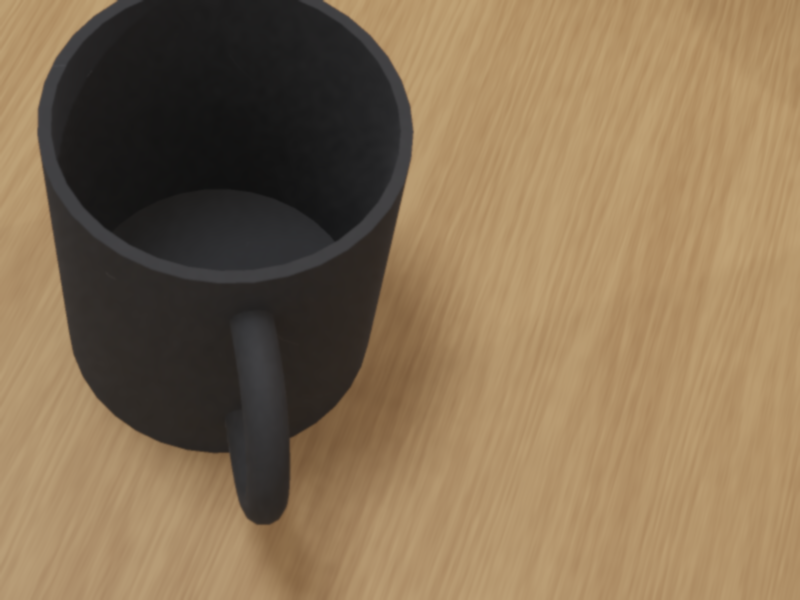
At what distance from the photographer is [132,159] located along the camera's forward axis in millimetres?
394

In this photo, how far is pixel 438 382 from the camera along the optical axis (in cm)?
40.8

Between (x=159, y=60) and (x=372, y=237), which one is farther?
(x=159, y=60)

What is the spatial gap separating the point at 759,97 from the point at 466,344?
137 mm

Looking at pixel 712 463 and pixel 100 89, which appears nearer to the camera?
pixel 100 89

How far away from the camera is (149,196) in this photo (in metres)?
0.415

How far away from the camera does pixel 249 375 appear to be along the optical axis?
313 mm

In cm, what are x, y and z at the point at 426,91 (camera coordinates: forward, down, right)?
(45.6, -6.5, 0.8)

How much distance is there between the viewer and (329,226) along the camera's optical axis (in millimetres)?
418

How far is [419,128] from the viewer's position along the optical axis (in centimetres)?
44.9

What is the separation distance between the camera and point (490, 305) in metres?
0.422

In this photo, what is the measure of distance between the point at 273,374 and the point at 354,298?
0.127 ft

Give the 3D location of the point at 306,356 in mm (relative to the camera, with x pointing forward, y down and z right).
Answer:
(352, 14, -23)

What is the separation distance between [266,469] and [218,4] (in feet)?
0.377

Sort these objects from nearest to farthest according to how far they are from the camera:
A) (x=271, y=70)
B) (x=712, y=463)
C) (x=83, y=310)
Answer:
1. (x=83, y=310)
2. (x=271, y=70)
3. (x=712, y=463)

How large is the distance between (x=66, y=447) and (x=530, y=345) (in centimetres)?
13.2

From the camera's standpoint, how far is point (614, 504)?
1.301ft
